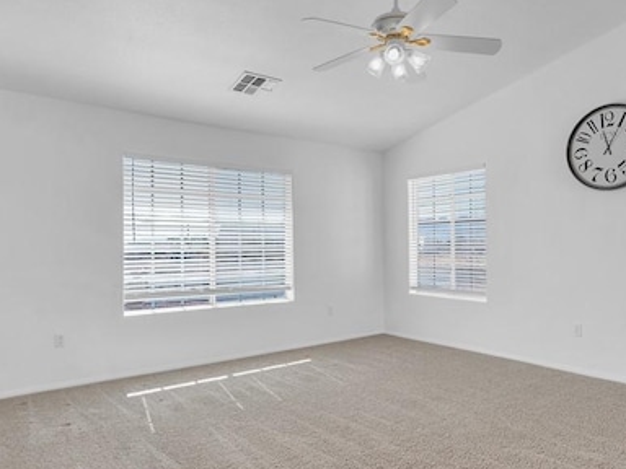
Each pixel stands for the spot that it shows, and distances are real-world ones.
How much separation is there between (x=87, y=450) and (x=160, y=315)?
198 centimetres

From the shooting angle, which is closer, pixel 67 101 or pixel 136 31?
pixel 136 31

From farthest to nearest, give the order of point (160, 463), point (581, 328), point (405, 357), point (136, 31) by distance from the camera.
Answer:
point (405, 357) > point (581, 328) > point (136, 31) > point (160, 463)

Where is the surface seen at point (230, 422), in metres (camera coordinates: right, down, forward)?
(-0.54, 1.29, 3.57)

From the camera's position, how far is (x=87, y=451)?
319 centimetres

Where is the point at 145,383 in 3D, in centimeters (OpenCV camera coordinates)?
(-143, 130, 464)

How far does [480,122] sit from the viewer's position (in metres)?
5.31

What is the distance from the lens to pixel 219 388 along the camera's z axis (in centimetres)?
441

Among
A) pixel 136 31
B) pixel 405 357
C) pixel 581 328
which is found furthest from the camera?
pixel 405 357

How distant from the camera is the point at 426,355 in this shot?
5.25 m

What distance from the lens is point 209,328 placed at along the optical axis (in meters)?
5.41

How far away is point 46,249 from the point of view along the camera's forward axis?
461cm

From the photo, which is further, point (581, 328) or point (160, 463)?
point (581, 328)

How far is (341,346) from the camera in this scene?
5.91 m

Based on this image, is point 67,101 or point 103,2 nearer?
point 103,2

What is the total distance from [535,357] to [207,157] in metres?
3.87

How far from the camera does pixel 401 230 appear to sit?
20.9 ft

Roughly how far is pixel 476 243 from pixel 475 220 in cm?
25

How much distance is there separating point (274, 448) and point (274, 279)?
2979 millimetres

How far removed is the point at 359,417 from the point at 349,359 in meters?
1.74

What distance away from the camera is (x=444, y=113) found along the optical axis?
5538 mm

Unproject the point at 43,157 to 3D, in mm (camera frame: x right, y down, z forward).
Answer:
(-2236, -649, 4631)

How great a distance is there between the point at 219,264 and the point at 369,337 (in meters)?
2.10
